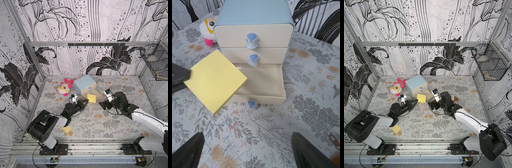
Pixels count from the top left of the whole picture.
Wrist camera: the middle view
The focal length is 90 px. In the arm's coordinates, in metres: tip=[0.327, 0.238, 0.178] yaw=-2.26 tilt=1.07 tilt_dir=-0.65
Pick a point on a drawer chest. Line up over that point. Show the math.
Drawer chest: pixel (254, 14)
Going straight down, the gripper lands at: (251, 146)
Gap right in the picture ≈ 0.011 m
Gap up in the picture ≈ 0.221 m
Picture right, in the arm's axes = (cos(yaw), sin(yaw)) = (cos(-2.26), sin(-2.26)) = (-0.636, -0.772)
Picture up, in the arm's axes = (-sin(yaw), cos(yaw)) = (0.772, -0.636)
Move = gap right × picture right + gap up × picture up = 0.011 × (-0.636, -0.772) + 0.221 × (0.772, -0.636) = (0.164, -0.149) m
Goal = tip + move = (0.327, 0.238) + (0.164, -0.149) = (0.491, 0.089) m
Distance to move = √(0.164² + (-0.149)²) = 0.222 m
Lined up before the move (within 0.02 m)? 0.222 ≥ 0.02, so no
